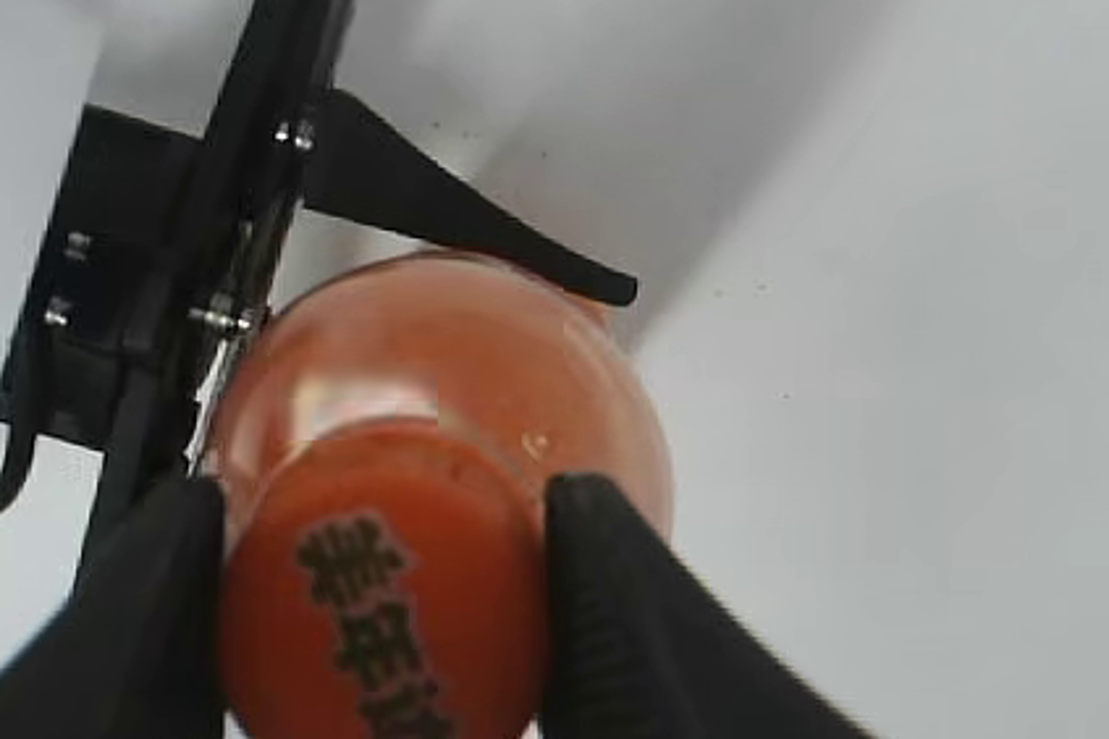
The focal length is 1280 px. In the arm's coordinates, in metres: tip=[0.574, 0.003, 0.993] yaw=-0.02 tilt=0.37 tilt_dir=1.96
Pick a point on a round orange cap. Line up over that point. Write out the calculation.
Round orange cap: at (384, 645)
Going straight down, the gripper lands at: (390, 577)
Gap right in the image ≈ 0.002 m
Gap up in the image ≈ -0.001 m
Image right, in the arm's axes = (cos(yaw), sin(yaw)) = (cos(-0.02), sin(-0.02)) = (1.000, -0.020)
Image up, in the arm's axes = (-sin(yaw), cos(yaw)) = (0.020, 1.000)
Move = gap right · image right + gap up · image up = 0.002 · (1.000, -0.020) + (-0.001) · (0.020, 1.000) = (0.002, -0.001) m
Goal = tip + move = (0.574, 0.003) + (0.002, -0.001) = (0.576, 0.002) m
Length of the move = √(0.002² + (-0.001)²) = 0.002 m
Lined up before the move (within 0.02 m)? 0.002 < 0.02, so yes
